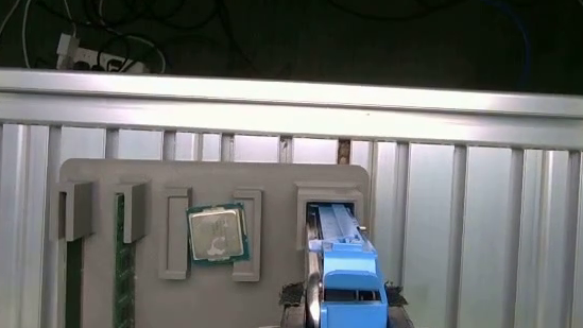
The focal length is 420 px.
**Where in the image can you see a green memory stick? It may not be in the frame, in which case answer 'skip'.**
(124,272)

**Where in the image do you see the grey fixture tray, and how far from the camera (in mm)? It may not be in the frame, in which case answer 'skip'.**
(99,180), 273 mm

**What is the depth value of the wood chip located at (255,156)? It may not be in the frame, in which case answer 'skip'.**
skip

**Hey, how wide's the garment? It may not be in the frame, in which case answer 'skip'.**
skip

